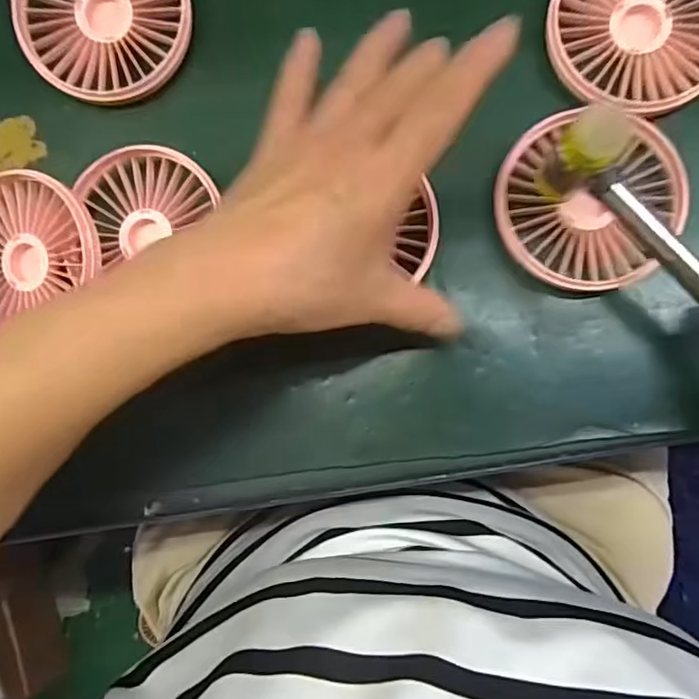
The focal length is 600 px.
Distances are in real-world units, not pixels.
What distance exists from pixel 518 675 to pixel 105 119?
1.099 feet

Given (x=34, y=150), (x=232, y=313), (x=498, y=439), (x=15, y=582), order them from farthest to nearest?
(x=15, y=582), (x=34, y=150), (x=498, y=439), (x=232, y=313)

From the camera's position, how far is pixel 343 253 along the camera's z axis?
23.4 centimetres

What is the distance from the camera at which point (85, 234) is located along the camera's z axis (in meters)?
0.296

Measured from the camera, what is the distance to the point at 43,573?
971 millimetres

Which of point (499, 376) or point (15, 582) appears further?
point (15, 582)

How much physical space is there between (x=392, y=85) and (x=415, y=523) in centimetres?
22.5

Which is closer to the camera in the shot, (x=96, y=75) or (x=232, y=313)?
(x=232, y=313)

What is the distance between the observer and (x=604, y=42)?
0.312 meters

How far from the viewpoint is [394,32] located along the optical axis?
279 millimetres

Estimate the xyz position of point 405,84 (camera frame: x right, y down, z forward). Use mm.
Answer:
(23, -108, 258)

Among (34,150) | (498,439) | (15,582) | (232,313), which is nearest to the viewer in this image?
(232,313)

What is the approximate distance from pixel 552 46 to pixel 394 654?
0.952ft

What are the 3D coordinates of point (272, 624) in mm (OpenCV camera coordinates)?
(-30, 106, 222)

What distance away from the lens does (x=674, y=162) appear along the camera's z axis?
0.977 ft

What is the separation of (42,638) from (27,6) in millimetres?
943

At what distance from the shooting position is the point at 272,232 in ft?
0.728

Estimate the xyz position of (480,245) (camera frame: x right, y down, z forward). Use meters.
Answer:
(0.067, -0.052, 0.314)

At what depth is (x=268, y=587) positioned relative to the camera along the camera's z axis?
0.249m

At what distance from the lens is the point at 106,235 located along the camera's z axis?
1.033 ft

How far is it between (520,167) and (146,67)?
202mm

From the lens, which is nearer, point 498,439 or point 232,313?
point 232,313

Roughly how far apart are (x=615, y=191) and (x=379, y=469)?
16.9 centimetres
